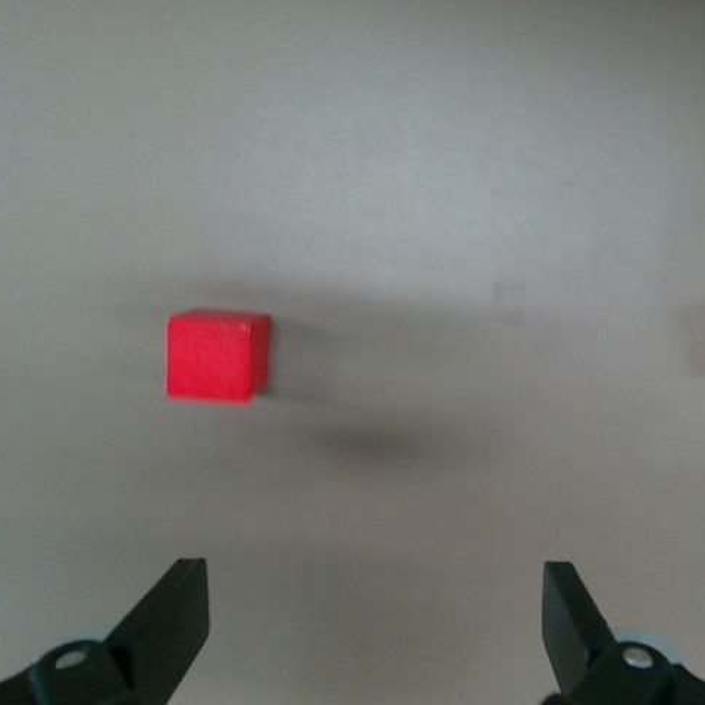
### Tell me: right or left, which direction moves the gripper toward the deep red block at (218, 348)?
left

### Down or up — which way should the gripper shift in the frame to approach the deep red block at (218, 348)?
up

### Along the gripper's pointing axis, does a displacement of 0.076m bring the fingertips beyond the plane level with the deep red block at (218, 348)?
no

